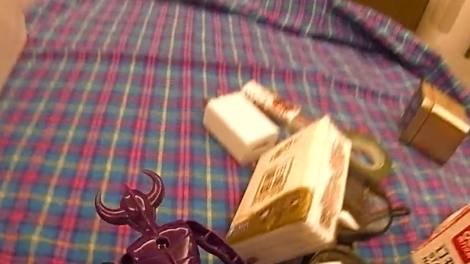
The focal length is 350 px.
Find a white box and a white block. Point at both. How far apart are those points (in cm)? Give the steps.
White box: at (288, 209), depth ≈ 14.3 cm
White block: at (232, 119), depth ≈ 21.3 cm
Gap across the image ≈ 5.2 cm
Depth gap = 21.3 − 14.3 = 7.0 cm
Total distance = √(gap across the image² + depth gap²) = √(5.2² + 7.0²) = 8.7 cm
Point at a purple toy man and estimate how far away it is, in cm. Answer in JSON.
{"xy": [162, 258], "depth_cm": 11.8}
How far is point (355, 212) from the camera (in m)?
0.196
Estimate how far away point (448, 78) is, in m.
0.318
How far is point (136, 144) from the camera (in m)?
0.218
